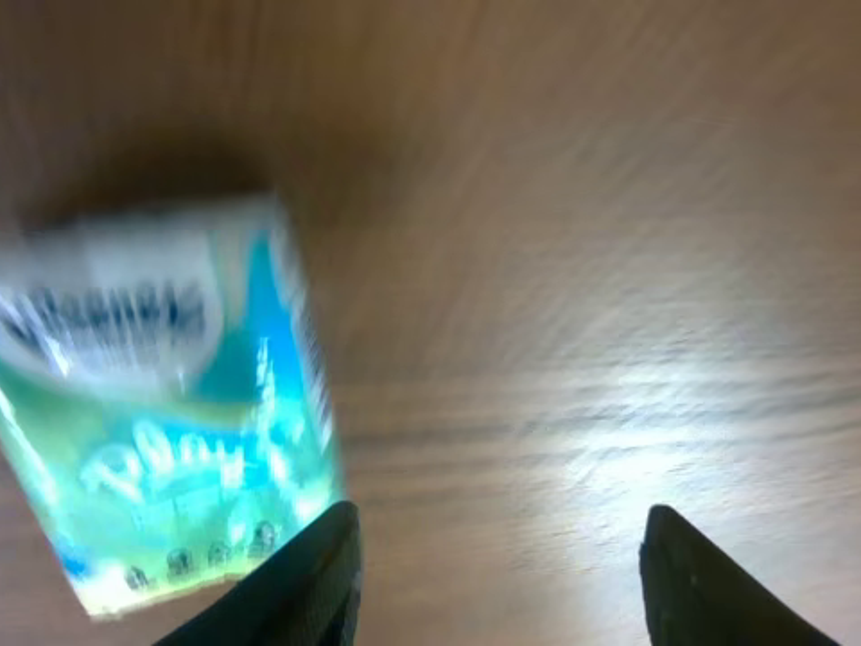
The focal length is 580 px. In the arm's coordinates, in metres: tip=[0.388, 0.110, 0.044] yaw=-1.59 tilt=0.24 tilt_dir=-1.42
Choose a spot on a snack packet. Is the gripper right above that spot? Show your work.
Snack packet: pixel (128, 331)
Spot straight below the gripper: (451, 391)
Offset right in the image ≈ -0.054 m
Offset up in the image ≈ 0.033 m
Image right, in the arm's axes = (cos(yaw), sin(yaw)) = (cos(-1.59), sin(-1.59)) = (-0.019, -1.000)
Image up, in the arm's axes = (-sin(yaw), cos(yaw)) = (1.000, -0.019)
Move = offset right × image right + offset up × image up = -0.054 × (-0.019, -1.000) + 0.033 × (1.000, -0.019) = (0.034, 0.053) m
Target = tip + move = (0.388, 0.110) + (0.034, 0.053) = (0.422, 0.163) m
Length of the move = √(0.034² + 0.053²) = 0.063 m
Lined up (within 0.02 m)? 0.063 ≥ 0.02, so no
